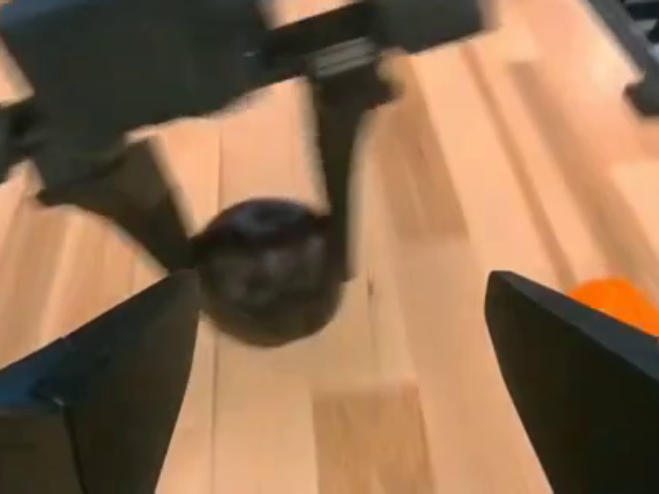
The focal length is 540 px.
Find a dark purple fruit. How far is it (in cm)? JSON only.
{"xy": [269, 271], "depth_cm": 18.7}
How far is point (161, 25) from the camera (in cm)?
11.4
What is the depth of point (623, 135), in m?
0.319
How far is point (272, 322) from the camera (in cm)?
19.3
